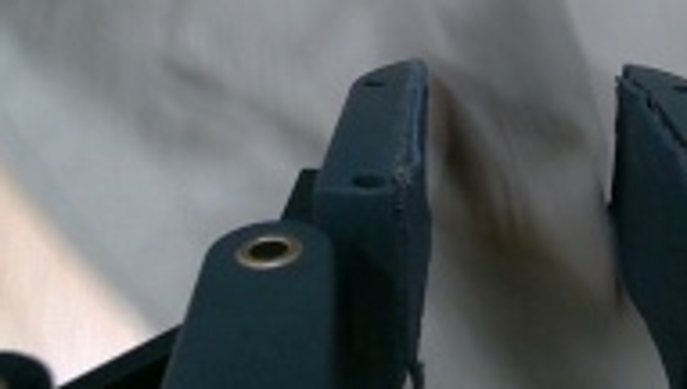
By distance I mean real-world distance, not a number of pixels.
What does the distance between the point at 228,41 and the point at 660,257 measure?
0.112 metres

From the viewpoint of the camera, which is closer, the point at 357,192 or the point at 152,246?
the point at 357,192

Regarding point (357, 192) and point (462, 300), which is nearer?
point (357, 192)

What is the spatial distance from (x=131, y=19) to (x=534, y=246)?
0.105 m

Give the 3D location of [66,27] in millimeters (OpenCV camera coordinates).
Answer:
(-61, -38, 182)

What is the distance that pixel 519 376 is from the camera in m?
0.119

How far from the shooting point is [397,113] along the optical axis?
95 millimetres

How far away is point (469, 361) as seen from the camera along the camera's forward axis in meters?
0.123

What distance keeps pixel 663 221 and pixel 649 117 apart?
0.014 metres

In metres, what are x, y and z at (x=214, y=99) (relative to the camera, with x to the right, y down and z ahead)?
(-0.026, -0.020, 0.168)

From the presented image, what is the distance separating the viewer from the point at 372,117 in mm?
95

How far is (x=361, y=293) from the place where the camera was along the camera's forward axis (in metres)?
0.083

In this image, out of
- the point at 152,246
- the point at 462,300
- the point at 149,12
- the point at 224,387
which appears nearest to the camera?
the point at 224,387

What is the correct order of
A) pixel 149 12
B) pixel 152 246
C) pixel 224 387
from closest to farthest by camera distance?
1. pixel 224 387
2. pixel 152 246
3. pixel 149 12

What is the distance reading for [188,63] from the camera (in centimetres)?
17.2

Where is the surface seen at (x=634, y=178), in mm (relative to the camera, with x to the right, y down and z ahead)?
(39, -2, 100)

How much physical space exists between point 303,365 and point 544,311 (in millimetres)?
70

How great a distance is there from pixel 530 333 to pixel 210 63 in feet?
0.298

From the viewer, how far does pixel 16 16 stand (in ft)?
0.612

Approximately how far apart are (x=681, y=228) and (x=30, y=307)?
119 millimetres

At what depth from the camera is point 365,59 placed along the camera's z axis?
165mm

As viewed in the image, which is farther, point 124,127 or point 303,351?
point 124,127

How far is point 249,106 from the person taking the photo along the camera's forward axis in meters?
0.166
